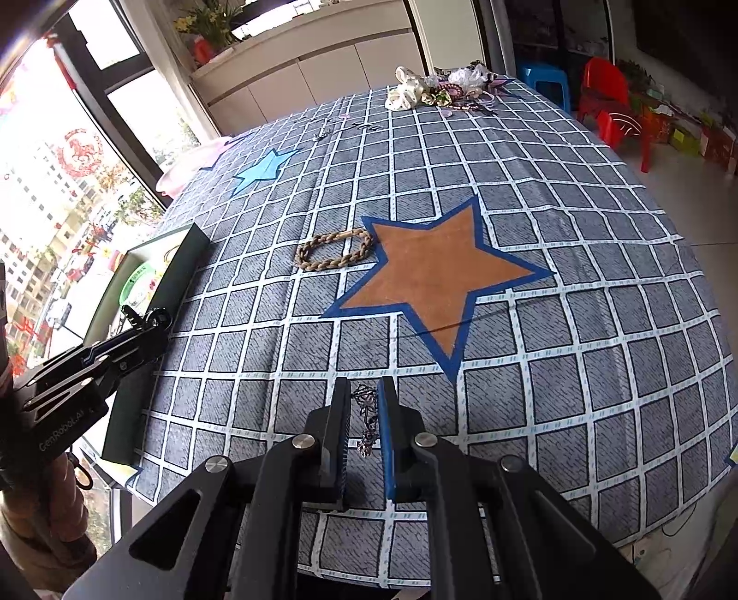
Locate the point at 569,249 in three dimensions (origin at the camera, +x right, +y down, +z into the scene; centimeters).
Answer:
(15.9, -5.0, 17.0)

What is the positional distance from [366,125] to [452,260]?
0.312 meters

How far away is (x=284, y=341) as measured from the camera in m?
0.201

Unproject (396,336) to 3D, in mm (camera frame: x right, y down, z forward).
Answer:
(23, 14, 180)

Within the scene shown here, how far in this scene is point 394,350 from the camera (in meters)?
0.175

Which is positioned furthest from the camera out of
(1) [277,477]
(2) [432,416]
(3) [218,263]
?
(3) [218,263]

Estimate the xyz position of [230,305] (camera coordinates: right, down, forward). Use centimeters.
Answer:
(-12.1, -0.9, 24.3)

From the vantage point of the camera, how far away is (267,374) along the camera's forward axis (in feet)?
0.635

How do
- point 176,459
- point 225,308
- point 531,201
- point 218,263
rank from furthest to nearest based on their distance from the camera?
point 218,263, point 225,308, point 531,201, point 176,459

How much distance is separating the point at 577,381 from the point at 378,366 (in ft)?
0.412

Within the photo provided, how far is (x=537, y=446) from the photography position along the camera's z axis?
12.1 centimetres

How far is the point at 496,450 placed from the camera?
0.418 ft

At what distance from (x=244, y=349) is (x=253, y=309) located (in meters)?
0.038

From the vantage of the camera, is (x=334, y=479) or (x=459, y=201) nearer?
(x=334, y=479)

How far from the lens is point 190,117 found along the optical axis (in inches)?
40.59

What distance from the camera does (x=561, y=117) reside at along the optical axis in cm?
26.9

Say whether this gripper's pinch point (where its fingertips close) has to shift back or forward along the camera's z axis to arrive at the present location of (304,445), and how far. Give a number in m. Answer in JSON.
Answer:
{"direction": "back", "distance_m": 0.054}

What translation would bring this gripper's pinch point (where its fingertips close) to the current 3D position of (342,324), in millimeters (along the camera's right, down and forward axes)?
(-15, -30, 68)

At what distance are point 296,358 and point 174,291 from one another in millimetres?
189

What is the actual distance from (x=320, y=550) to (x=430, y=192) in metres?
0.292

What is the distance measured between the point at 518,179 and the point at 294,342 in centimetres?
25.0

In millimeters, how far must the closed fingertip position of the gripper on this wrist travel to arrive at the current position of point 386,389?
24

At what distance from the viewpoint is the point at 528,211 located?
0.199m

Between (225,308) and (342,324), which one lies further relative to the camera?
(225,308)

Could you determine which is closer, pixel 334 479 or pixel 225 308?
pixel 334 479

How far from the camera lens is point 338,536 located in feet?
0.409

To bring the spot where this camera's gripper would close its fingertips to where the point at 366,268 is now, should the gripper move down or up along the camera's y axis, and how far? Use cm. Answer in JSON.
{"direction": "up", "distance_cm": 7.2}
